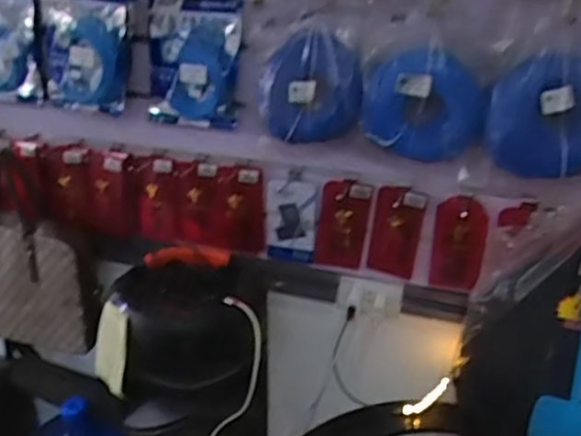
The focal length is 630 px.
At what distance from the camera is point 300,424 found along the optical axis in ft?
4.174

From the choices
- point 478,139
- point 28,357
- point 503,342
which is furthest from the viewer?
point 28,357

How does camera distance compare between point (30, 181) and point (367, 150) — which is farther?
point (30, 181)

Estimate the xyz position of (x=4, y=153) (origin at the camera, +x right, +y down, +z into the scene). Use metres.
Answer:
(-0.543, -0.122, 1.177)

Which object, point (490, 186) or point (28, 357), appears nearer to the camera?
point (490, 186)

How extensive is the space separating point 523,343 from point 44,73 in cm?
93.6

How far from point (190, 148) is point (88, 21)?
26.6 centimetres

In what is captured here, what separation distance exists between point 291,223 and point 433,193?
0.253 m

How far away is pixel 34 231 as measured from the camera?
46.54 inches

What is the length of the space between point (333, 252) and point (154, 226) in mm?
338

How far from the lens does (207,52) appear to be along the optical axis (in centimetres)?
102.3

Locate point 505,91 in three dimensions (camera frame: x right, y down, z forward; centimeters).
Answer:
(30.2, -17.8, 91.6)

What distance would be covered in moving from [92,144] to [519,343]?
0.845 meters

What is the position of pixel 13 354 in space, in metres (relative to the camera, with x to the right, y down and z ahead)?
(-0.661, 0.326, 1.469)

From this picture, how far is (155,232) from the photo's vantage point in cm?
118.6

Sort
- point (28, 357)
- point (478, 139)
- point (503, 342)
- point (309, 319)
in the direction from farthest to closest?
point (28, 357) → point (309, 319) → point (503, 342) → point (478, 139)

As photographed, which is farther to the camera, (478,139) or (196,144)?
(196,144)

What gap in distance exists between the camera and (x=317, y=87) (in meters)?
0.967

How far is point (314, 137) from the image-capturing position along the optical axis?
1.016 meters

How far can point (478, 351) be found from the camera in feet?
3.586

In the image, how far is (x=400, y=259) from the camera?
1.137 meters

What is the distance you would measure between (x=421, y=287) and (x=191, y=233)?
0.433 meters

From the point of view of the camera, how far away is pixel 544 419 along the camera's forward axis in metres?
1.085
